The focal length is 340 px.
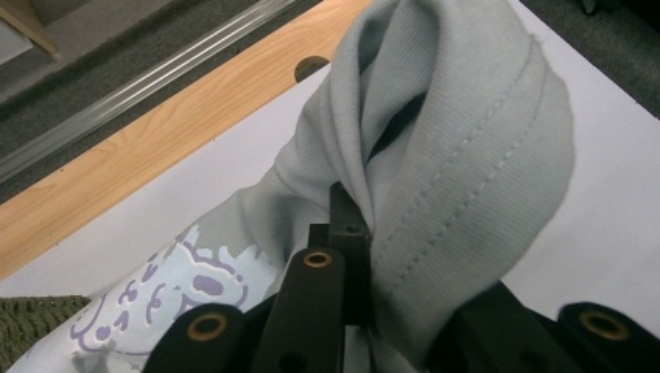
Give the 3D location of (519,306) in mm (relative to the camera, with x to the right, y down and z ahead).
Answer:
(34, 22, 61)

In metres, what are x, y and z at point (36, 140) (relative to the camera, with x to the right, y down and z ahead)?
(-0.978, -0.154, 1.116)

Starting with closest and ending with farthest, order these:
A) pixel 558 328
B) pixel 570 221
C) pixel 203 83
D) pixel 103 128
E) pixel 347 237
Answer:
1. pixel 558 328
2. pixel 347 237
3. pixel 570 221
4. pixel 203 83
5. pixel 103 128

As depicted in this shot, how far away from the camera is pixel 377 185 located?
0.298 ft

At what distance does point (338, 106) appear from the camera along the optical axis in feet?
0.288

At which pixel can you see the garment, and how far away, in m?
(435, 179), 0.064 m

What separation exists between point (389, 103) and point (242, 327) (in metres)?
0.061

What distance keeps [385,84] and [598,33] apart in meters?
1.433

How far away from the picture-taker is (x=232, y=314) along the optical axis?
6.2cm

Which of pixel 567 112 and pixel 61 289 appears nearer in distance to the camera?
pixel 567 112

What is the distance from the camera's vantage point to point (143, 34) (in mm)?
1223

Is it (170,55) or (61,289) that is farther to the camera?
(170,55)

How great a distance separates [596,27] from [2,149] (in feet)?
6.665

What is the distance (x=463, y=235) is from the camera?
63 millimetres

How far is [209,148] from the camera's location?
381mm

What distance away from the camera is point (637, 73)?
1061 mm

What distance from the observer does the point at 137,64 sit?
3.909 ft

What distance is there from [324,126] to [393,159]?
2.2 cm
